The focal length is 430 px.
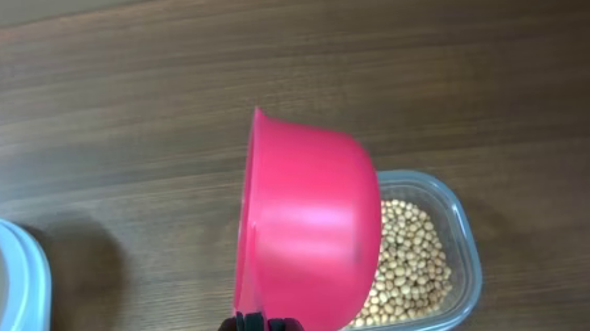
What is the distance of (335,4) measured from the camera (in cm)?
49.1

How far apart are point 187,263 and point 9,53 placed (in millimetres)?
340

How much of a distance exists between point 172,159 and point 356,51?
0.734 ft

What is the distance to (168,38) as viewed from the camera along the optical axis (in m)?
0.478

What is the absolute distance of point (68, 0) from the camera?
0.483 meters

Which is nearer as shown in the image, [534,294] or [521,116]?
[534,294]

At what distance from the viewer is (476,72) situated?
1.471ft

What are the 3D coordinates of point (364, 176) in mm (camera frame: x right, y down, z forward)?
(24, 4, 151)

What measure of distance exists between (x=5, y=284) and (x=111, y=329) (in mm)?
92

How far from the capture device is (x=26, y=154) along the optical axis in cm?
42.3

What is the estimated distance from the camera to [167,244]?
38.2cm

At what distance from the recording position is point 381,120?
0.429 meters

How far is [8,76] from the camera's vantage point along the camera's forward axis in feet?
1.523

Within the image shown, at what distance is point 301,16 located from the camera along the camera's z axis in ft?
1.593

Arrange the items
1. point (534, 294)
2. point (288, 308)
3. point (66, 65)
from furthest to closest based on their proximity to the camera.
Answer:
point (66, 65) > point (534, 294) > point (288, 308)

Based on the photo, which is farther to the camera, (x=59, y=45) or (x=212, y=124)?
(x=59, y=45)

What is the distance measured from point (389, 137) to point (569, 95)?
18.1cm

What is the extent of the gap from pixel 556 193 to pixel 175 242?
34.5cm

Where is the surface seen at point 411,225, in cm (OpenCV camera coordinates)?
(9.1, 4.7, 34.1)

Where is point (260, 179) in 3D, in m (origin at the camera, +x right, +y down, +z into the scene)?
(-0.011, 0.005, 0.138)

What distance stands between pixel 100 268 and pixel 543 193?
0.405 m

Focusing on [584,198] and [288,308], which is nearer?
[288,308]

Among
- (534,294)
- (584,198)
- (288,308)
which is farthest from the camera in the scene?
(584,198)
